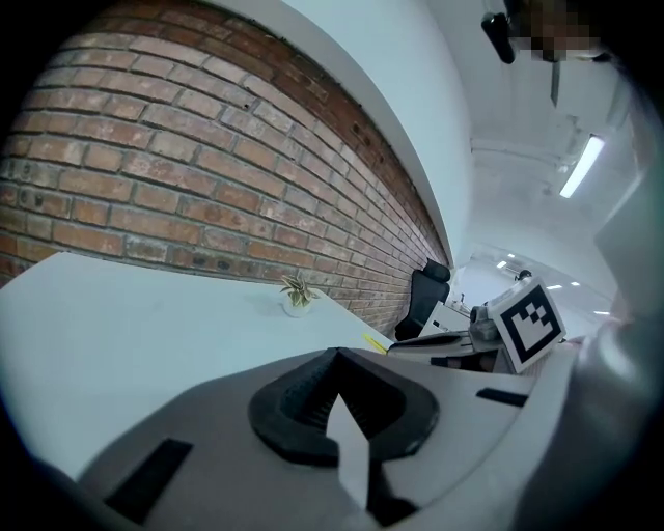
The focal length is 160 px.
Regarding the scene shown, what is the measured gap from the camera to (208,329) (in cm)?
19.2

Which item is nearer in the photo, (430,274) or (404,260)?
(404,260)

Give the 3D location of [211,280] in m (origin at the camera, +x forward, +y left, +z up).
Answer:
(0.328, 0.301, -0.033)

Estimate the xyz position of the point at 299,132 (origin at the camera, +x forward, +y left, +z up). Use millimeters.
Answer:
(357, 97, 383)

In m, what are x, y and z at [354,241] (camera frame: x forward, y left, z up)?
(0.655, -0.088, 0.111)

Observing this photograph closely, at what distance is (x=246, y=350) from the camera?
19.3cm

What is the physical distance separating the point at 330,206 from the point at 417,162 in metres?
0.470

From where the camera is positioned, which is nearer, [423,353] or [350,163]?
[423,353]

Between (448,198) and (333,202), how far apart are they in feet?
3.423

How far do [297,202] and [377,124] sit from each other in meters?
0.448

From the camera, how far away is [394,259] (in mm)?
964

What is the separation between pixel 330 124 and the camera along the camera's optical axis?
40.1 cm

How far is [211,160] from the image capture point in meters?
0.257

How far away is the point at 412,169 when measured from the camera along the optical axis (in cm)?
64.0

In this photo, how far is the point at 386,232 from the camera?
79.8cm

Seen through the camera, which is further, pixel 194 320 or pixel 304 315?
pixel 304 315

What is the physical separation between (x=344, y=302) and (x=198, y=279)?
60.4cm

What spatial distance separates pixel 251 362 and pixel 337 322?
240mm

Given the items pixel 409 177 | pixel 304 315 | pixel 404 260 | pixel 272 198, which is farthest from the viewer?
pixel 404 260

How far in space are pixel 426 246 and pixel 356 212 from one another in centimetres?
108.2

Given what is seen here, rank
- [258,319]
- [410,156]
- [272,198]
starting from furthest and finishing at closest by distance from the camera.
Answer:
[410,156]
[272,198]
[258,319]

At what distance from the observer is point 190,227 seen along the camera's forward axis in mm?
279

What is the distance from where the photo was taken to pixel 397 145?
0.526 metres
